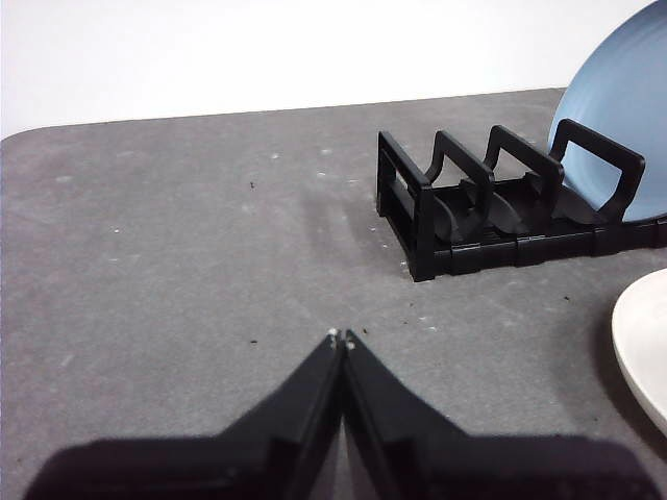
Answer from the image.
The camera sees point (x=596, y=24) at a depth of 76.7 centimeters.
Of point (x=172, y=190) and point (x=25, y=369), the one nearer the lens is point (x=25, y=369).
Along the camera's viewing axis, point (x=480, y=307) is 32.6 centimeters out.
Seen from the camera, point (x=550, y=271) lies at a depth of 36.1 centimeters.
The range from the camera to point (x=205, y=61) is 69.6 centimeters.
